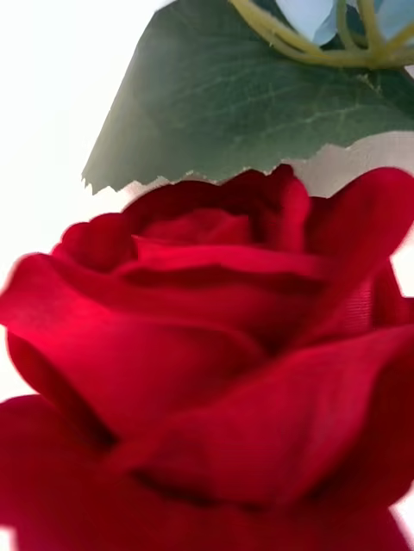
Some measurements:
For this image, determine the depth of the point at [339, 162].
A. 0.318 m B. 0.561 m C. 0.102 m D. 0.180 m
C. 0.102 m
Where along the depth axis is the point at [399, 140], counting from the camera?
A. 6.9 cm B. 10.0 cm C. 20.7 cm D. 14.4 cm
B. 10.0 cm
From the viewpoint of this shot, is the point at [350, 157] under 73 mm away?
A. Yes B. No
B. No
